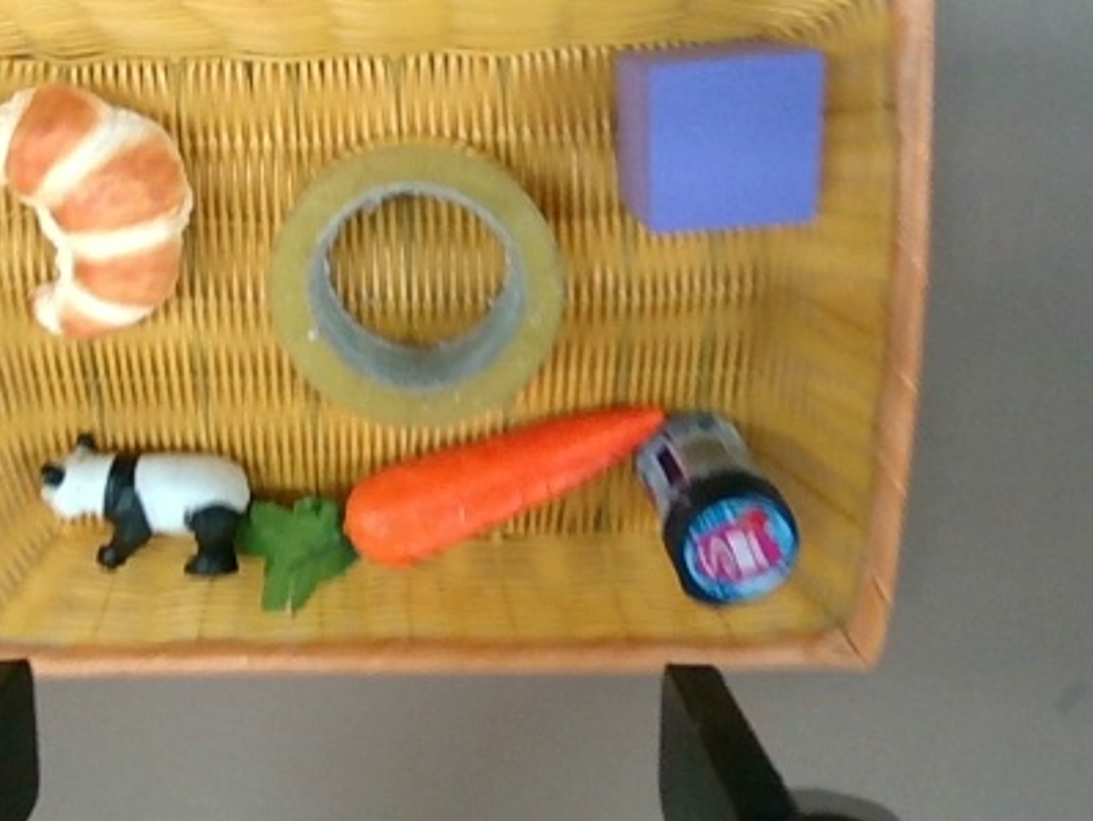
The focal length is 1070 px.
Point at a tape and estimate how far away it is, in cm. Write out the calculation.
Pixel: (385, 380)
Endpoints: (270, 284), (561, 284)
Size in pixels = 561 - 270 = 291 px
Physical size: about 11.1 cm
Depth = focal length * physical size / size in pixels = 1070 * 11.1 / 291 = 40.8 cm
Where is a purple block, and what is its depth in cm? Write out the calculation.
Pixel: (720, 122)
Endpoints: (619, 138), (819, 138)
Size in pixels = 819 - 619 = 200 px
Physical size: about 7.2 cm
Depth = focal length * physical size / size in pixels = 1070 * 7.2 / 200 = 38.5 cm
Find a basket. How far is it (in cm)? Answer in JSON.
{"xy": [281, 64], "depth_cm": 43.0}
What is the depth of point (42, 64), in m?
0.428
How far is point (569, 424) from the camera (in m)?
0.457
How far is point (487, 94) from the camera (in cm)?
43.4
